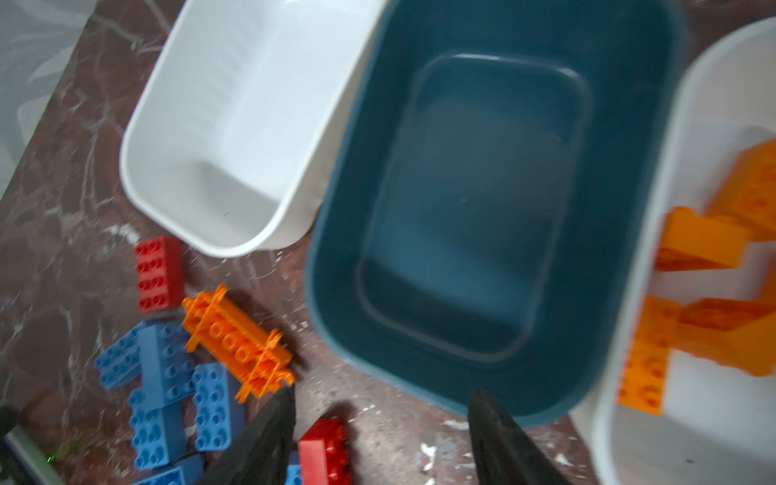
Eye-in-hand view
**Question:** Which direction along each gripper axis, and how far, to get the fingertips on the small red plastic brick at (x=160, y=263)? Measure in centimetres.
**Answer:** The gripper should go 20.1 centimeters left, 4.3 centimeters down and 16.2 centimeters forward.

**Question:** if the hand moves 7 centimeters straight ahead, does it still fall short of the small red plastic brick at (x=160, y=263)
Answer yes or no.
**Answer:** yes

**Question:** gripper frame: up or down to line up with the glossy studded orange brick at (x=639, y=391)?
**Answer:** The gripper should go down.

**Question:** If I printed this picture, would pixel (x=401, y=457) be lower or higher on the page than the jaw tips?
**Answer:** In the picture, pixel (x=401, y=457) appears lower than the jaw tips.

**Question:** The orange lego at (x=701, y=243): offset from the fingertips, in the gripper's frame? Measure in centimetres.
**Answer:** The fingertips will meet the orange lego at (x=701, y=243) after a gripper-frame move of 16.5 centimeters right, 2.6 centimeters up and 6.0 centimeters forward.

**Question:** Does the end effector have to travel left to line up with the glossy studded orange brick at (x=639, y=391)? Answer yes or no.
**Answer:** no

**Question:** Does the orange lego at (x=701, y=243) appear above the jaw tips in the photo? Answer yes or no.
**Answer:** Yes.

